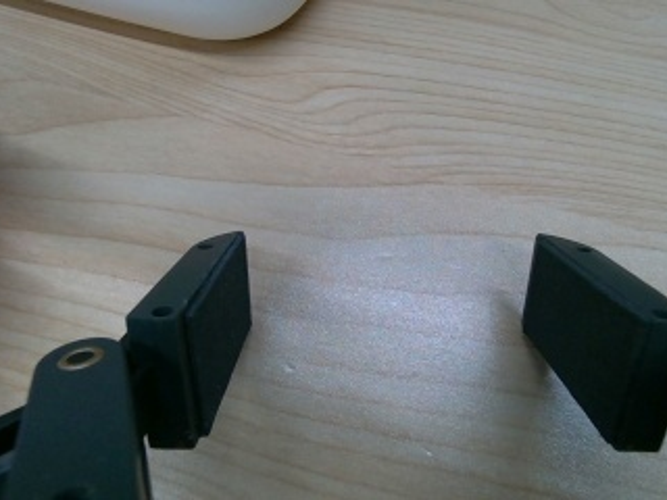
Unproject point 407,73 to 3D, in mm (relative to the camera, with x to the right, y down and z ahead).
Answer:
(24, -57, 144)

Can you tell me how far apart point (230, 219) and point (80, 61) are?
0.275ft

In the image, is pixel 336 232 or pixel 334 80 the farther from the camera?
pixel 334 80

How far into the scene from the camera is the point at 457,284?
0.11 metres

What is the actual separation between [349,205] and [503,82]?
68 millimetres

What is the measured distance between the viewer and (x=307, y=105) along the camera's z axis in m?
0.14

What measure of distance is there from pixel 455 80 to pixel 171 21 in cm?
9.1

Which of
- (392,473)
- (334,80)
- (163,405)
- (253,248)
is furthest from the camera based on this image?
(334,80)

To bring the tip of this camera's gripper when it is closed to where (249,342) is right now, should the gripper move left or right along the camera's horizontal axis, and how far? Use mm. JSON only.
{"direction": "left", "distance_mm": 32}

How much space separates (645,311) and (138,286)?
0.10 metres

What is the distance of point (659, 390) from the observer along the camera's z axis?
6.3cm

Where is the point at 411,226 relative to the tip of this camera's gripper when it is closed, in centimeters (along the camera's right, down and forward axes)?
(0.7, -1.3, 0.5)

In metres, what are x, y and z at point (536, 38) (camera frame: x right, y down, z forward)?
(0.070, -0.073, 0.152)

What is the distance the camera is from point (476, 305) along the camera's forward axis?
4.16 inches

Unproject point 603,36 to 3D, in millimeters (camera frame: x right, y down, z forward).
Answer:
(93, -74, 151)

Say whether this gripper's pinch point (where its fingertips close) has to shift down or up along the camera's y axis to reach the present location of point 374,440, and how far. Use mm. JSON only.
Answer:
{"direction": "down", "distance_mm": 33}

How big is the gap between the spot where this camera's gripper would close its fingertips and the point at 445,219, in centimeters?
2.2

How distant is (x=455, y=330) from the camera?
103 millimetres

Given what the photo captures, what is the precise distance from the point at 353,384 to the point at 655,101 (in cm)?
12.8

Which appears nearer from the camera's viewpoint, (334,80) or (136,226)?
(136,226)

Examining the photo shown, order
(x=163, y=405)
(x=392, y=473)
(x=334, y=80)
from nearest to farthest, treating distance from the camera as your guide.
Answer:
(x=163, y=405) → (x=392, y=473) → (x=334, y=80)

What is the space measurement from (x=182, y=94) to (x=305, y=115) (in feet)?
0.13

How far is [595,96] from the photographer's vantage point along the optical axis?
13.8 cm

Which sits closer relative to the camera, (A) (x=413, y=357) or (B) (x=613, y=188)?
(A) (x=413, y=357)

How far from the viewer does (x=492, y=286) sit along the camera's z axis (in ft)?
0.35

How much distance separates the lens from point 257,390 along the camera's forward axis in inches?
3.86

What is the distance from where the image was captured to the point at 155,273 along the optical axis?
11.2 cm
